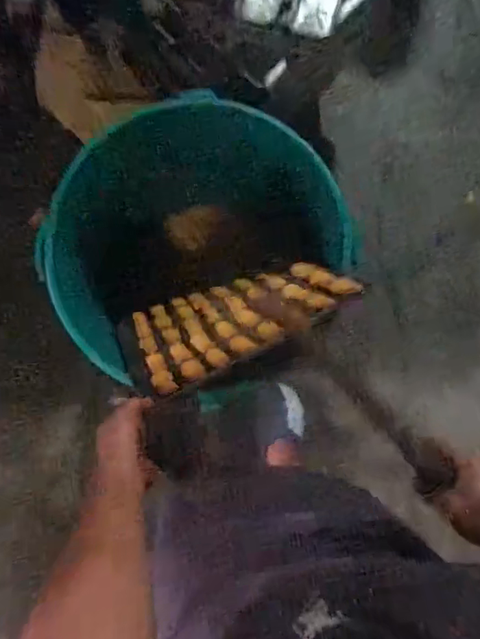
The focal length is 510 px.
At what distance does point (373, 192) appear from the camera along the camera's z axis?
1.33 meters

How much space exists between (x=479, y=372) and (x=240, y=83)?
887mm

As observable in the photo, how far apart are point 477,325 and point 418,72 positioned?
2.128 feet

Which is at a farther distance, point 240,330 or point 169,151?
point 169,151

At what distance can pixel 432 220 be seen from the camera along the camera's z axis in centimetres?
134.1

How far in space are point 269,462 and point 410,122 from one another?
102.8 centimetres

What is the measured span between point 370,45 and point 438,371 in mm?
825

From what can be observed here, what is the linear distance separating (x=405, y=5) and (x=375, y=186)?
0.42 metres

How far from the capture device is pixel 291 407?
652mm

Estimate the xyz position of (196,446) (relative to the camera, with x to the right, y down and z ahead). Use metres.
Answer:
(-0.051, 0.149, 0.605)

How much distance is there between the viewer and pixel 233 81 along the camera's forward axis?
98.4cm

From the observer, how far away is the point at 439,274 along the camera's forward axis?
52.40 inches

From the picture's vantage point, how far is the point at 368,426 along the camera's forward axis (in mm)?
650

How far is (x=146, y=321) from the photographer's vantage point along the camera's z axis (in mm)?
906

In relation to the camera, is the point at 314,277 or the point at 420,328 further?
the point at 420,328

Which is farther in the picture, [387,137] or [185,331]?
[387,137]

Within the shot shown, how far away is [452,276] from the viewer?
4.304 ft

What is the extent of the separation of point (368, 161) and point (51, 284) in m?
0.91

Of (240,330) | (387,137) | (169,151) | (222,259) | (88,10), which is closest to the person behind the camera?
(240,330)

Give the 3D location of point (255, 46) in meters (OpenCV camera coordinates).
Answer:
(0.029, -0.503, 0.946)

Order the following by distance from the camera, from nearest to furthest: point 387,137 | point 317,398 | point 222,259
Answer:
point 317,398
point 222,259
point 387,137

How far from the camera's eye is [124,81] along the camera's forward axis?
4.023 feet

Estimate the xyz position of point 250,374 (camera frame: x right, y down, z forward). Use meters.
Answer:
(0.014, 0.070, 0.650)
